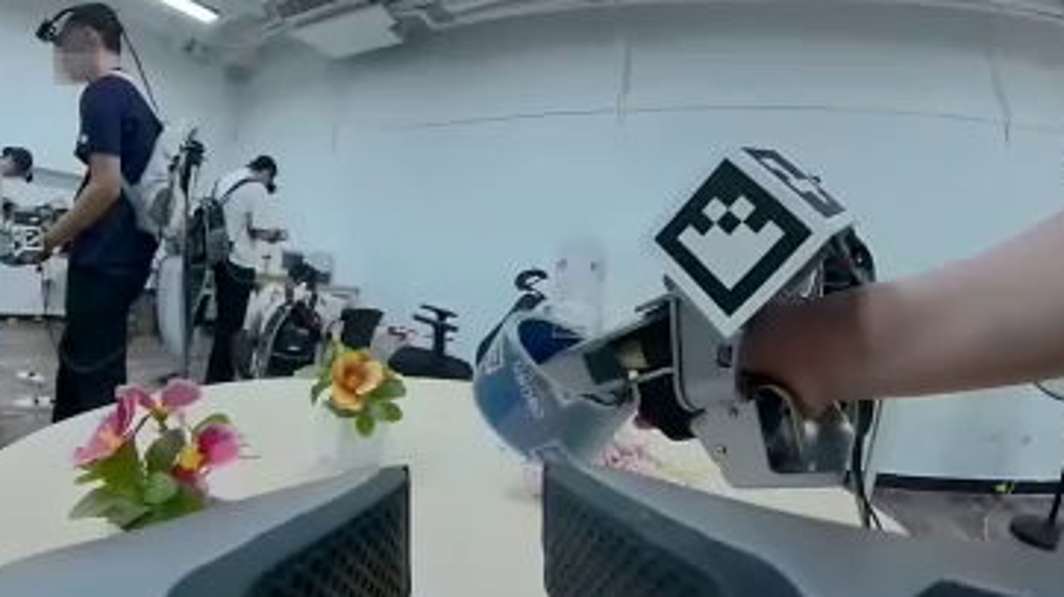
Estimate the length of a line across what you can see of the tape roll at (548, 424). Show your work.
Actual span ~ 9.2 cm
Edges: (495, 341), (603, 449)
Span in pixels = sqrt((603 - 495)**2 + (449 - 341)**2) = 153 px
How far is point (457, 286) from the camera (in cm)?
344.2
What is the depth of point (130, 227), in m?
1.22
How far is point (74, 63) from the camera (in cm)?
117.6
